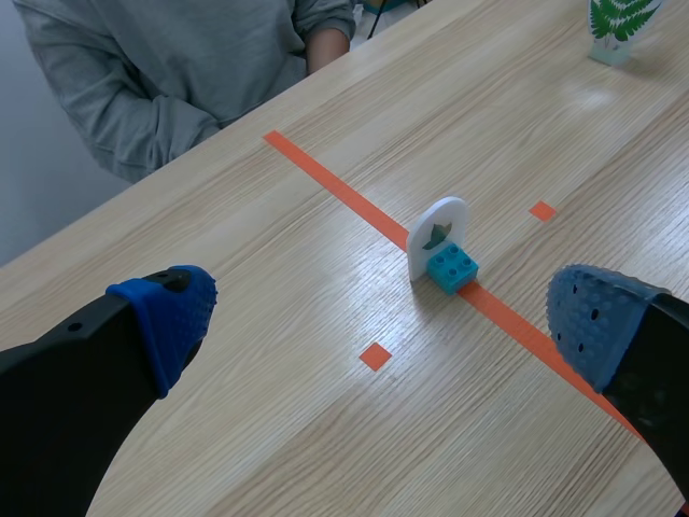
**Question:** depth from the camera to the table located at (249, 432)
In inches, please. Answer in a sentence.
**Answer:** The table located at (249, 432) lies at roughly 13.3 inches from the camera.

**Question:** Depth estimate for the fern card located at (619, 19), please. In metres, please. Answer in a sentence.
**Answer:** From where the picture was taken, the fern card located at (619, 19) is about 0.484 metres away.

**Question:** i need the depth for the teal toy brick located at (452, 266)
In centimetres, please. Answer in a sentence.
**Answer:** The teal toy brick located at (452, 266) has a depth from the camera of 36.7 centimetres.

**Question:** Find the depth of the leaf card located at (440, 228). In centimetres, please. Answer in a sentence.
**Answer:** From the lens, the leaf card located at (440, 228) is about 34.9 centimetres away.

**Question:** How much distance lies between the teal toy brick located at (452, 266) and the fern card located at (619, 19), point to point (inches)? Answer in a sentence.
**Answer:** The Euclidean distance from the teal toy brick located at (452, 266) to the fern card located at (619, 19) measures 15.0 inches.

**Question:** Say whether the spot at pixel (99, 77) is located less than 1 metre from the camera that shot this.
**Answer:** Yes.

